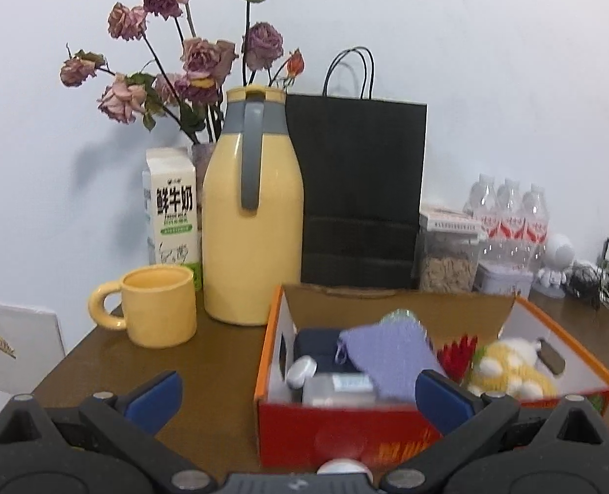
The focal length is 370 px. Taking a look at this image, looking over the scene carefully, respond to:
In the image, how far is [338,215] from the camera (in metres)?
0.595

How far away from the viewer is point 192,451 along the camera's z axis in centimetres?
25.5

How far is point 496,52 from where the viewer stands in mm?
604

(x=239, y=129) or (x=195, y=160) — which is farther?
(x=195, y=160)

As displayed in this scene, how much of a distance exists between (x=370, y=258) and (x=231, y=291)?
9.76 inches

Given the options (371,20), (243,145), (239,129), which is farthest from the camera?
(371,20)

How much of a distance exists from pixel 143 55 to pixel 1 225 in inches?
22.78

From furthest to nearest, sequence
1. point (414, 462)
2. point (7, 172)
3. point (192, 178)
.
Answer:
point (7, 172)
point (192, 178)
point (414, 462)

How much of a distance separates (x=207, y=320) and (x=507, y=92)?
712 mm

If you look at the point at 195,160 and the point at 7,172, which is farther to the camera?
the point at 7,172

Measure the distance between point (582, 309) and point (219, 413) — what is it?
712 mm

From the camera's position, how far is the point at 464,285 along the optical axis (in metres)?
0.592

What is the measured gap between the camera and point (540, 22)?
1.874ft

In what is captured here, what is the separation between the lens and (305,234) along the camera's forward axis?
0.602 metres

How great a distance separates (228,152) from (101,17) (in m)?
0.553

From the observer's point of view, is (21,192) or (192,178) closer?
(192,178)

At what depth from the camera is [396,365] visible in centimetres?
29.8

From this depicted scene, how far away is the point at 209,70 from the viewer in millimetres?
451

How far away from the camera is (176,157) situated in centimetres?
54.1

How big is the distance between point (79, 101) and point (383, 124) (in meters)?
0.635

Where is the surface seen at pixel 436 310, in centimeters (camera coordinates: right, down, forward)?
(17.1, 8.0, 44.7)

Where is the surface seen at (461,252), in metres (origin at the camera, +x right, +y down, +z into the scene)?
(0.265, 0.006, 0.583)

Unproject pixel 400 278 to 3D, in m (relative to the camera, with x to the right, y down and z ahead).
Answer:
(0.161, 0.051, 0.604)
